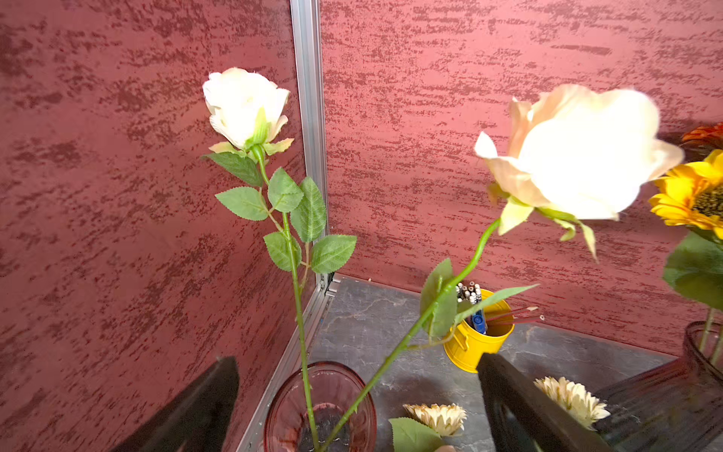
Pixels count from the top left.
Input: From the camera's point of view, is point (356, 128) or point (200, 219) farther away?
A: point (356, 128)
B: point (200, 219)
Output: A
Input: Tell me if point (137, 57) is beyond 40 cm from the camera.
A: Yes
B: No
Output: B
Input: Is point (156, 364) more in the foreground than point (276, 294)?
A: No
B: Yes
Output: B
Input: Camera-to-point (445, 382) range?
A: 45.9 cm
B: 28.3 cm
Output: A
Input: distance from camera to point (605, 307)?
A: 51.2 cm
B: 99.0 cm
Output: A
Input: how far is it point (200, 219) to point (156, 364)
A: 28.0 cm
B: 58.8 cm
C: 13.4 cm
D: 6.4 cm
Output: C
